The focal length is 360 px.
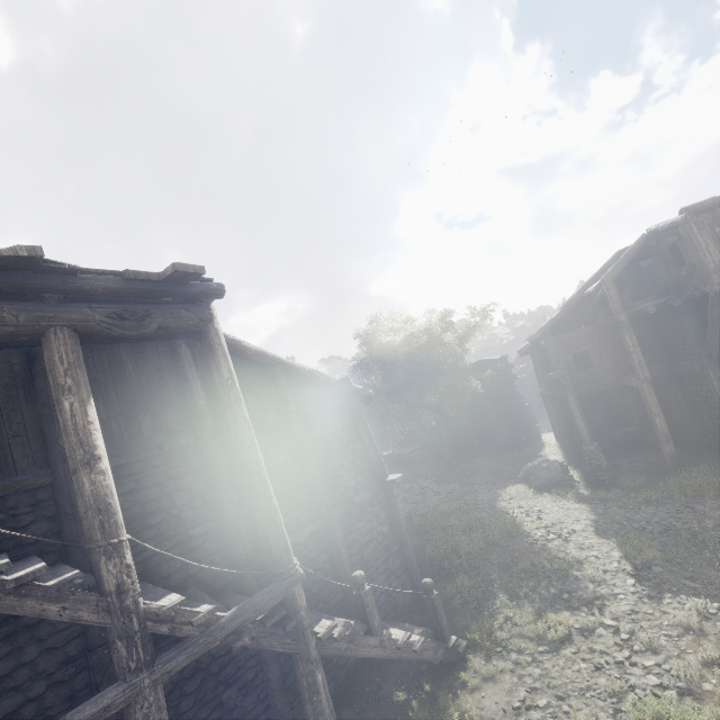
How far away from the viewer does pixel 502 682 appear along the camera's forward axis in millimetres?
7422

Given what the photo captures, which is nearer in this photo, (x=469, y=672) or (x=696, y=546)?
(x=469, y=672)

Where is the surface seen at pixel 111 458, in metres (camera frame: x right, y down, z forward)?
(-4.70, 1.86, 6.82)

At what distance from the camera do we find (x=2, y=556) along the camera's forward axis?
16.1 feet

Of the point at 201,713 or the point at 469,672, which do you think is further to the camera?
the point at 469,672

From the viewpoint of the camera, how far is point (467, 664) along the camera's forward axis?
8.15m

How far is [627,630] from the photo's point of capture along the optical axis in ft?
25.2

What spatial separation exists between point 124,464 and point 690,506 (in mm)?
16269

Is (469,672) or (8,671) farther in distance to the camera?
(469,672)

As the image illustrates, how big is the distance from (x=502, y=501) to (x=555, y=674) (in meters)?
8.91

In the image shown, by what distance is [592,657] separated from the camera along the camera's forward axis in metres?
7.36

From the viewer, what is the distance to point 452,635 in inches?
362

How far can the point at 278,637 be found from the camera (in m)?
5.78

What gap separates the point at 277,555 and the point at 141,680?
88.2 inches

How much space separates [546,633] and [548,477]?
29.4ft

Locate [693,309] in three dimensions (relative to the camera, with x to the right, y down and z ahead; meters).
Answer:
(13.27, -1.99, 14.32)

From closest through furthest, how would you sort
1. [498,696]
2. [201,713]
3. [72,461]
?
[72,461], [201,713], [498,696]

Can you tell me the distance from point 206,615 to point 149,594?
1.25 m

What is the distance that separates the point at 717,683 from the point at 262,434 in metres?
9.79

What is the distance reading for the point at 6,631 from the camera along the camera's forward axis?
533 cm

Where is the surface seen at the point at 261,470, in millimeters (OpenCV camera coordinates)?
(-1763, 1985, 6449)

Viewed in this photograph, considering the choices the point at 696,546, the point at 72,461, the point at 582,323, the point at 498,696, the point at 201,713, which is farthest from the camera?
the point at 582,323

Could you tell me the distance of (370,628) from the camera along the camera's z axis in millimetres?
6973
